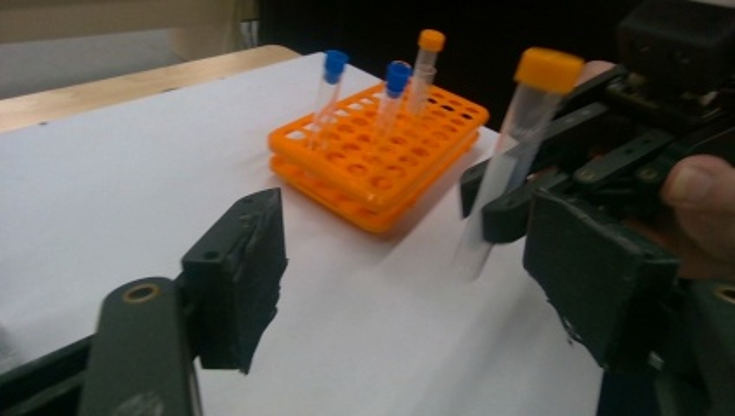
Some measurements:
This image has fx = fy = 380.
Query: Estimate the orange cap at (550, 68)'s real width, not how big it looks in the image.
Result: 0.8 inches
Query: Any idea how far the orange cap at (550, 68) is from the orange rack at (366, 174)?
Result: 7.1 inches
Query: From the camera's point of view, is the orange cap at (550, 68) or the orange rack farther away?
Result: the orange rack
